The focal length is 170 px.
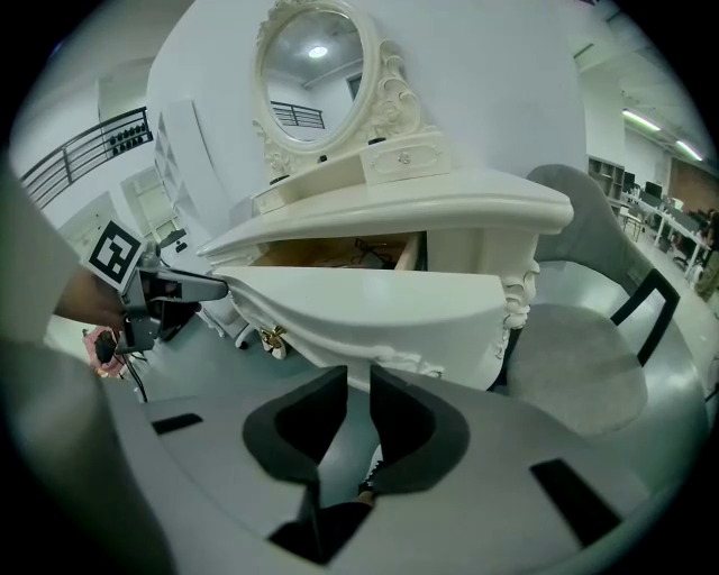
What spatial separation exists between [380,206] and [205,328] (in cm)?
218.9

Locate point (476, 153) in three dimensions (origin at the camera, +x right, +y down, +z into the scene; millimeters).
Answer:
(327, -367, 338)

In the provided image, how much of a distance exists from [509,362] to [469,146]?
1.786 feet

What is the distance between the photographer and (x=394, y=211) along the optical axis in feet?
0.459

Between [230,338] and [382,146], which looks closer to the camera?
[382,146]

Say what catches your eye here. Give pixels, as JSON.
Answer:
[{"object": "grey chair", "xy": [585, 348]}]

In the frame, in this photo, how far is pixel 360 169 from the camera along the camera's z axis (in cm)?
43.7

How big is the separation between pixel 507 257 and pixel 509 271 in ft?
0.057

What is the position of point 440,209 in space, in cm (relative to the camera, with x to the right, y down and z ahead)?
(6.8, -6.3, 12.5)

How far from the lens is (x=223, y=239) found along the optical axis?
0.437 meters

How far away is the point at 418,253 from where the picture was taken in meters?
0.195

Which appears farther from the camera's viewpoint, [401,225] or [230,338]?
[230,338]

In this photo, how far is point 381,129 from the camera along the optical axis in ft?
1.268

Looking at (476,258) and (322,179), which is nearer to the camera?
(476,258)

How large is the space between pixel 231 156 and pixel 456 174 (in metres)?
1.189

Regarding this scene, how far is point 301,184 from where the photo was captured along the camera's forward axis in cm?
55.2

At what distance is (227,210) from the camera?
1.019m

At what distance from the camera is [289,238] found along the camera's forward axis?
0.238 m
